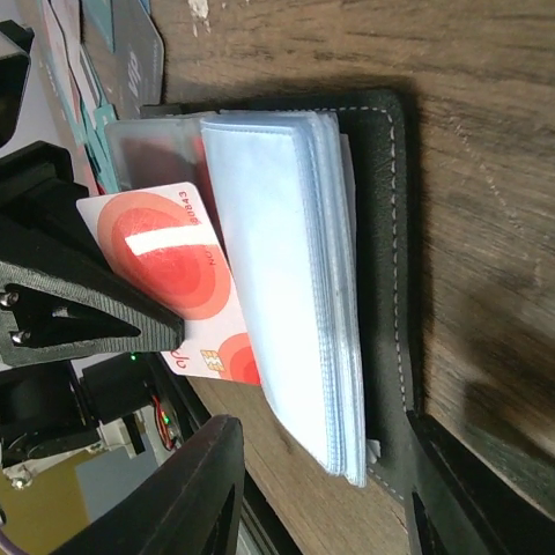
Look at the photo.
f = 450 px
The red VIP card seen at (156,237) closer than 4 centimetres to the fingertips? No.
